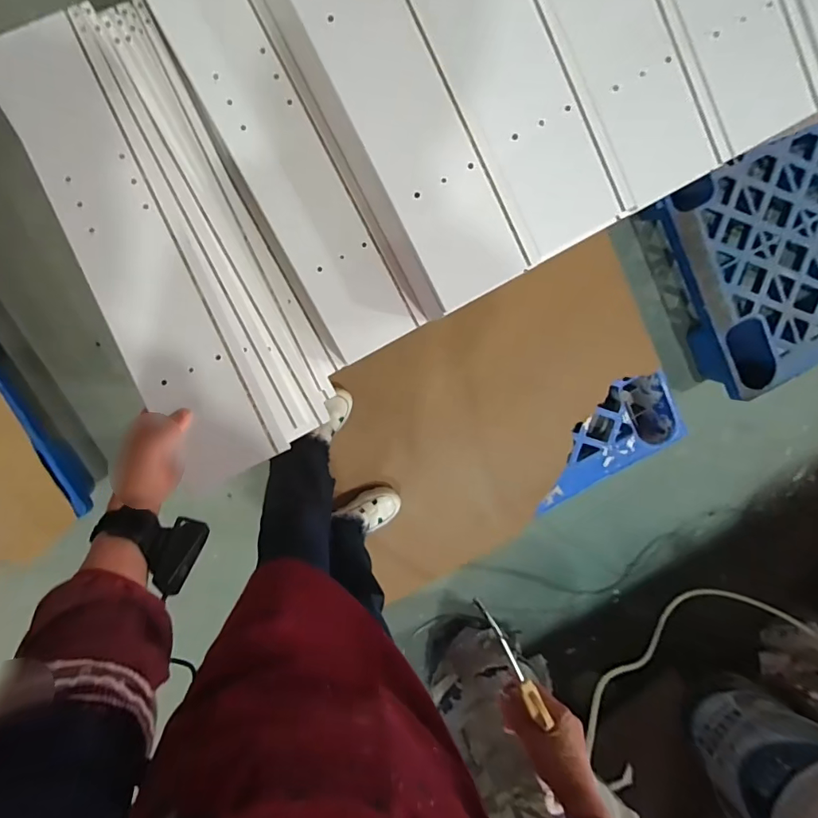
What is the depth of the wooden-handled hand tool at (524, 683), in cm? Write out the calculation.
Edges: (477, 599), (546, 731)
Physical size across the line of sight ≈ 15.5 cm
Size in the image = √((546 - 477)² + (731 - 599)²) = 149 px
Focal length ≈ 460 px
Depth = focal length · physical size / size in the image = 460 · 15.5 / 149 = 47.9 cm
